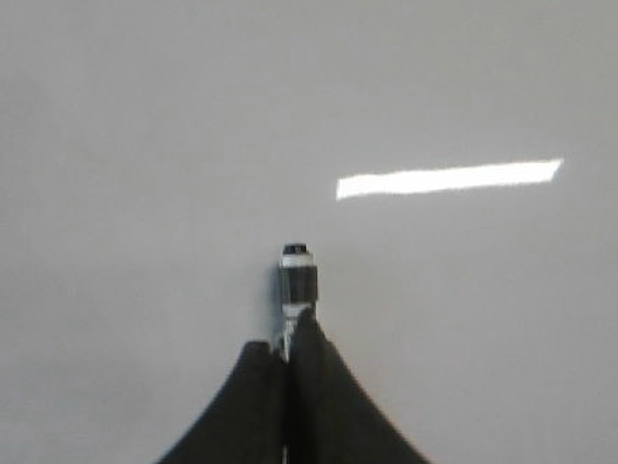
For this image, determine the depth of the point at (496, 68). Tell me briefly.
It's roughly 398 mm from the lens.

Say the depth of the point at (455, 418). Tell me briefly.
Around 403 mm.

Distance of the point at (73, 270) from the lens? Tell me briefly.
Approximately 392 mm.

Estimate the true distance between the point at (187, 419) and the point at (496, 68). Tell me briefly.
My estimate is 269 mm.

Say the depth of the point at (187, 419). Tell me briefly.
Looks like 399 mm.

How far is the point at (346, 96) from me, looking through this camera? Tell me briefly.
I'd say 395 mm.

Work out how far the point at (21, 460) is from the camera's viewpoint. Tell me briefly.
Looks like 395 mm.

